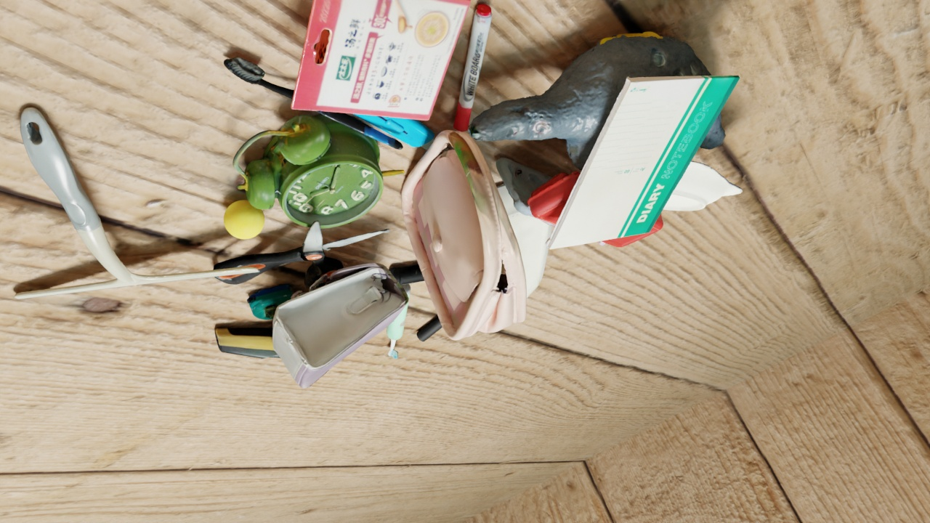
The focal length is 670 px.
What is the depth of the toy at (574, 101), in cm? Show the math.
Endpoints: (483, 141), (660, 36)
Actual size ≈ 21.3 cm
Size in the image = √((660 - 483)² + (141 - 36)²) = 206 px
Distance from the camera = focal length · actual size / size in the image = 670 · 21.3 / 206 = 69.3 cm
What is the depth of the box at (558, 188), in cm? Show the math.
Endpoints: (496, 167), (663, 226)
Actual size ≈ 21.3 cm
Size in the image = √((663 - 496)² + (226 - 167)²) = 177 px
Distance from the camera = focal length · actual size / size in the image = 670 · 21.3 / 177 = 80.6 cm
